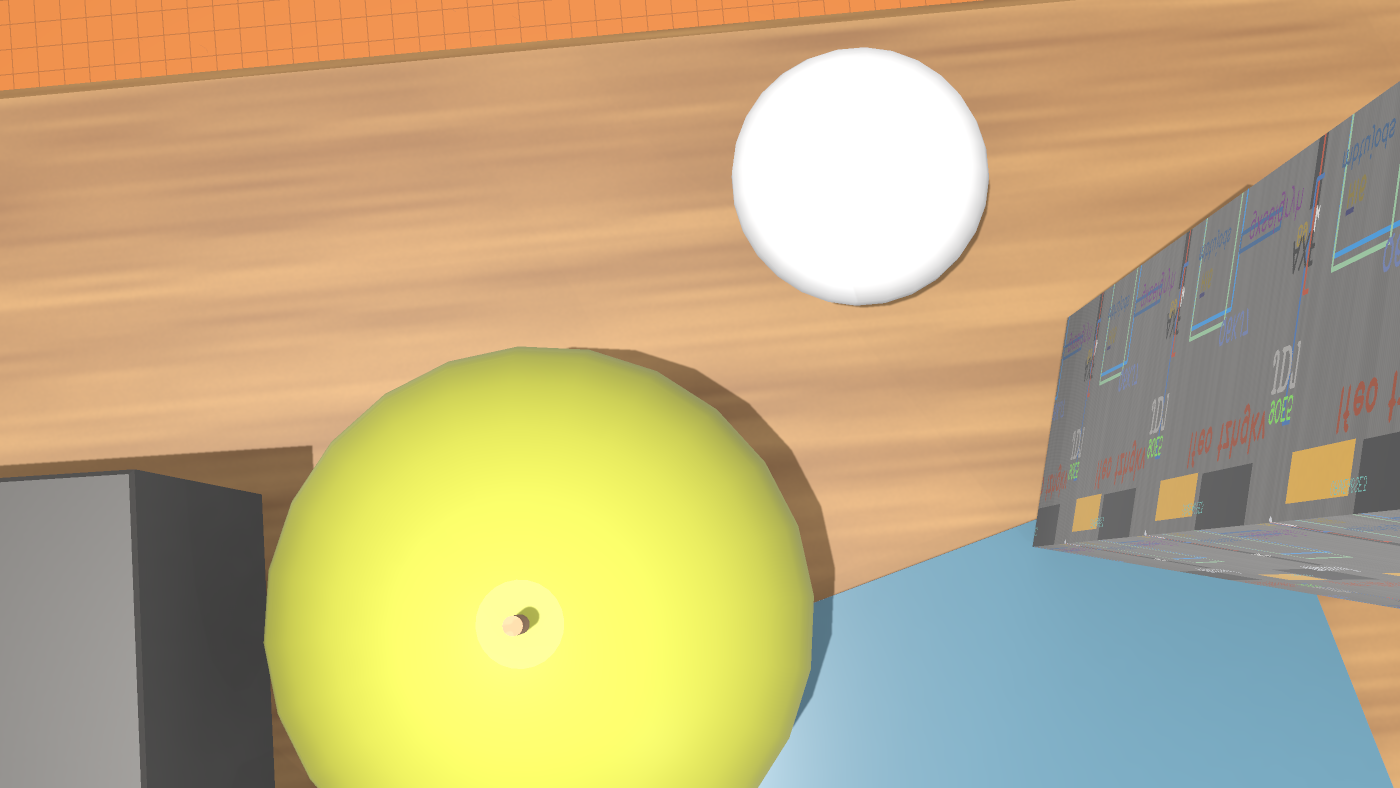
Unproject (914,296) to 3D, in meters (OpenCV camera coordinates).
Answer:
(0.035, -0.016, 0.335)

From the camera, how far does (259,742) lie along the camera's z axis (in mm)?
316

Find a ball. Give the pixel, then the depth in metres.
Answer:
(860, 176), 0.297 metres

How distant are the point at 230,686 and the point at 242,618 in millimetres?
14

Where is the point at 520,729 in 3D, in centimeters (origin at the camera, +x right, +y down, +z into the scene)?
(-2.3, 4.2, 25.7)

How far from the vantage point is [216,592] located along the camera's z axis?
29.4 cm

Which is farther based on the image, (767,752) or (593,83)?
(593,83)

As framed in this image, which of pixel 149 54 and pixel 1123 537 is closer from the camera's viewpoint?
pixel 1123 537

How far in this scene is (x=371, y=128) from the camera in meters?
0.338

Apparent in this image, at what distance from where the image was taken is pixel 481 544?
25.9cm

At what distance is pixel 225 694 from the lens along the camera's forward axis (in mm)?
296

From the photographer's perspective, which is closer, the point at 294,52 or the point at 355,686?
the point at 355,686

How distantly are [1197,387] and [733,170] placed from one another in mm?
103

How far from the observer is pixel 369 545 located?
26.3 centimetres

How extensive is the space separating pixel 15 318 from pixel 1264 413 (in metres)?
0.216

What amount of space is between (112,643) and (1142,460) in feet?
0.428

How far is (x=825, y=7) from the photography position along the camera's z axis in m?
1.305

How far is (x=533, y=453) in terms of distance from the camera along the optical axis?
0.264 m
